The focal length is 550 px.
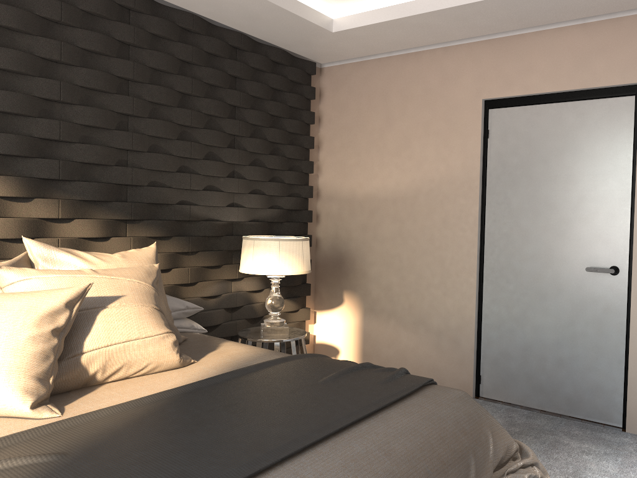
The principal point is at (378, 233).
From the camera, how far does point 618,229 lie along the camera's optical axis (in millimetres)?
3363

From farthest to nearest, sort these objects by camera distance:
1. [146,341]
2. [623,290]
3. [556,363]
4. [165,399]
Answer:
[556,363] > [623,290] > [146,341] > [165,399]

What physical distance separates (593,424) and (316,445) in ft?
8.10

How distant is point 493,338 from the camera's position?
3.82 meters

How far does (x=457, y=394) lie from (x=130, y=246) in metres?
2.06

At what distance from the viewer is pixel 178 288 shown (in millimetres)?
3446

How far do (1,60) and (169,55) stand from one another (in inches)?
36.6

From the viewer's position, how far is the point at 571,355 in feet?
11.6

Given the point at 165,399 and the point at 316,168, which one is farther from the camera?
the point at 316,168

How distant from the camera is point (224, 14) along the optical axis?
344 cm

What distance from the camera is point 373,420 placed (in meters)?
1.77

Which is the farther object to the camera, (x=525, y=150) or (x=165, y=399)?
(x=525, y=150)

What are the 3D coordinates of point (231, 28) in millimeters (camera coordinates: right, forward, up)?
(-1023, 3799, 1424)

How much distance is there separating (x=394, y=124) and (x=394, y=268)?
43.5 inches

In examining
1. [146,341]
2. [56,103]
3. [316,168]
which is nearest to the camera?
[146,341]

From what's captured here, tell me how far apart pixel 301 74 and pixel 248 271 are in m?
1.73

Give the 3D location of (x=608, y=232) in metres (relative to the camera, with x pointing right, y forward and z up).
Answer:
(1.42, 3.40, 0.01)

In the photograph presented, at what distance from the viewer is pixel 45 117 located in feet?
9.01

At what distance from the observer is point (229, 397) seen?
5.95 feet

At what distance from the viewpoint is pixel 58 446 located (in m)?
1.40

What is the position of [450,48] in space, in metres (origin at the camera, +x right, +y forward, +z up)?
(0.51, 3.94, 1.33)

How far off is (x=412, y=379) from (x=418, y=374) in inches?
77.8

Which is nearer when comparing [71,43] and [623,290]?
[71,43]
